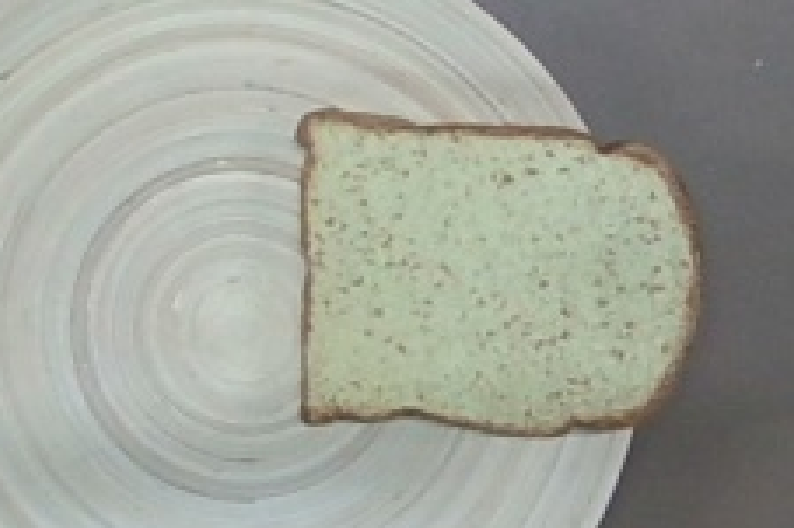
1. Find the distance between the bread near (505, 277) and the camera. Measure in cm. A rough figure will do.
48 cm
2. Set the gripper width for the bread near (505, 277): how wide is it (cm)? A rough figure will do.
14 cm
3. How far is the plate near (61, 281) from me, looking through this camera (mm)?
515 mm
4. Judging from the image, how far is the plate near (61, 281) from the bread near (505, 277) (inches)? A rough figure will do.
7 in
